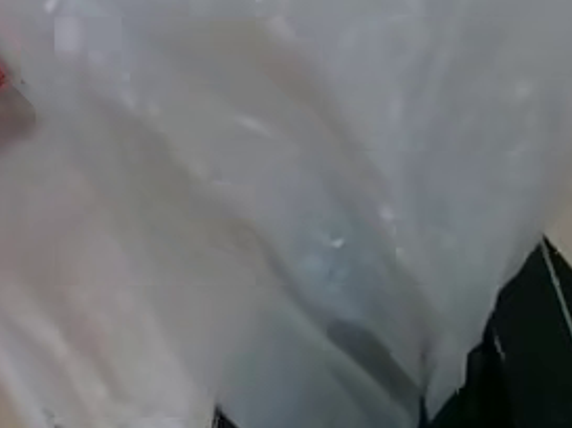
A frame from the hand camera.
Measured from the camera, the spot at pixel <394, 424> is 63 millimeters away.
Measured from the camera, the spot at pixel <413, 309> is 64 millimeters away.
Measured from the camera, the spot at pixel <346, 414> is 62 millimeters away.
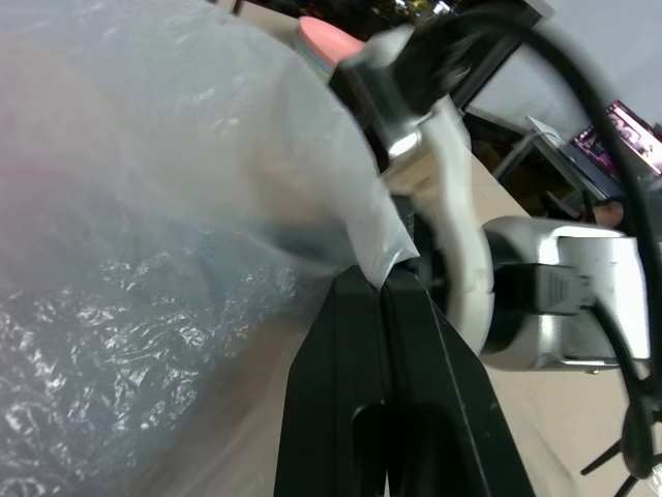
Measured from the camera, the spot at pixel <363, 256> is 89 millimeters away.
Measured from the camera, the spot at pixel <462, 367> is 62 millimeters away.
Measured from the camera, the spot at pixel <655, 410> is 119 millimeters away.
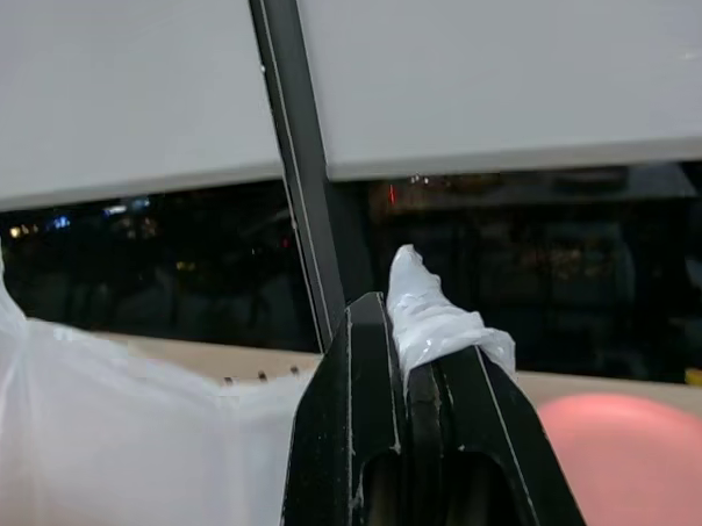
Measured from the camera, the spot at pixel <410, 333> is 75 millimeters away.
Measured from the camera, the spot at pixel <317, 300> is 881 millimeters away.
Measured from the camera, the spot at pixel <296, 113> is 722 millimeters away.
